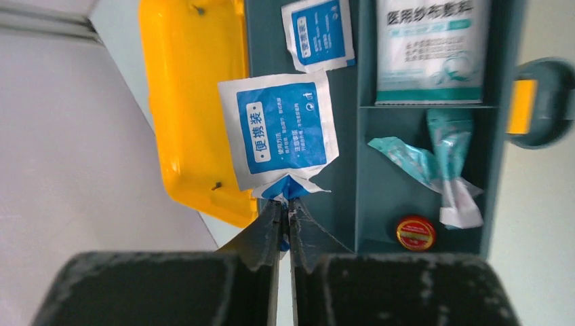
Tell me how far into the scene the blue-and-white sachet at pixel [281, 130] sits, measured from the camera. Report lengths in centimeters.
13.0 centimeters

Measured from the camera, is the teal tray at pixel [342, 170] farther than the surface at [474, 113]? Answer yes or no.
yes

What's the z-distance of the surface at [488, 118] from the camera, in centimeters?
16.0 centimeters

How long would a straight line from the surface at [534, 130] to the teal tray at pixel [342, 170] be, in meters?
0.115 meters

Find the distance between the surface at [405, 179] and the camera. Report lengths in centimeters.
20.2 centimeters

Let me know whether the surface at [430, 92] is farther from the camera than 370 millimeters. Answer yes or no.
no

